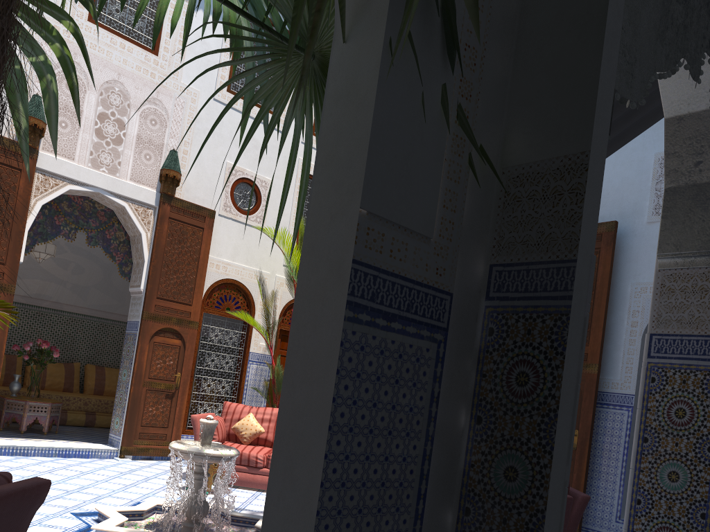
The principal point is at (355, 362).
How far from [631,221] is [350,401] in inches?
169

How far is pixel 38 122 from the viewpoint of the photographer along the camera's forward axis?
4899mm

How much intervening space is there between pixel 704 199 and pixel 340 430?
1.78 metres

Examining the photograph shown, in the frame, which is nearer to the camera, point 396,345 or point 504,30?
point 396,345

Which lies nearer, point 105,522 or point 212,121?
point 105,522

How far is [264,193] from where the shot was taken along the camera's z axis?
655 cm

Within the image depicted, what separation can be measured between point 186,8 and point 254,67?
193 inches

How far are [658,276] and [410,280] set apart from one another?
1413 mm

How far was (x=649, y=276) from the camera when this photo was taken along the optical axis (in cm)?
462

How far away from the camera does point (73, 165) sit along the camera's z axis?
521cm

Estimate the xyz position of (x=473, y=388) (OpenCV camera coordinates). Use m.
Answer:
(0.30, 0.07, 1.57)

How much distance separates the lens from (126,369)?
18.9 feet

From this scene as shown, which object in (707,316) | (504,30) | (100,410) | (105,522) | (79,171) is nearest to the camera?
(504,30)

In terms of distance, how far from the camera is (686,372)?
220 cm

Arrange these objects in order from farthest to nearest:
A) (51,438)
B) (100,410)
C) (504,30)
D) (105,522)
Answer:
(100,410) → (51,438) → (105,522) → (504,30)

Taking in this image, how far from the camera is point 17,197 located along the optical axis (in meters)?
4.87

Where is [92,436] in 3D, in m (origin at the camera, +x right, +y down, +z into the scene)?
(-2.72, 0.78, 6.29)

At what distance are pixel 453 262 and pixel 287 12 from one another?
799mm

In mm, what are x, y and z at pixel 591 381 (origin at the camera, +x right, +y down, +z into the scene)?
(1829, 151, 4706)

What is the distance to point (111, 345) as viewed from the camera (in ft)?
25.7

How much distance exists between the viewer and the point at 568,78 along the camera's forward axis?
1488mm

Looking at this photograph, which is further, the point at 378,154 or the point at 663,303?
the point at 663,303

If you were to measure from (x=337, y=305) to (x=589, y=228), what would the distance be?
65 centimetres
